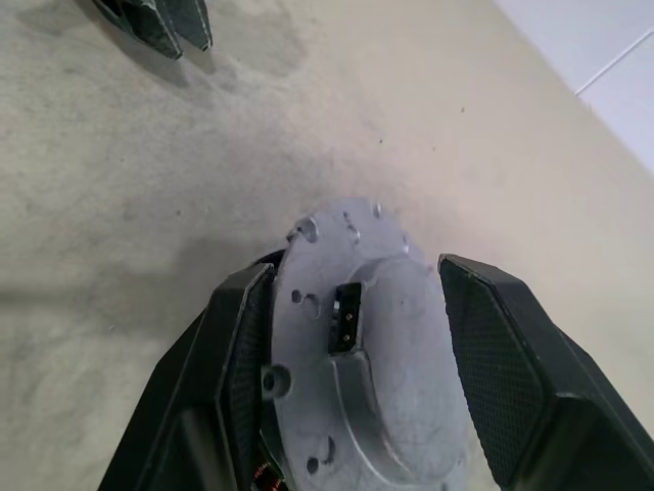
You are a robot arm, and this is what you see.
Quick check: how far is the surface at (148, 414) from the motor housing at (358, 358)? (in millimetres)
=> Straight line: 44 mm.
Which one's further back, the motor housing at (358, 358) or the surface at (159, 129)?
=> That would be the surface at (159, 129).
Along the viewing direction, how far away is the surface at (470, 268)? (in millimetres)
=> It's 88 mm away.
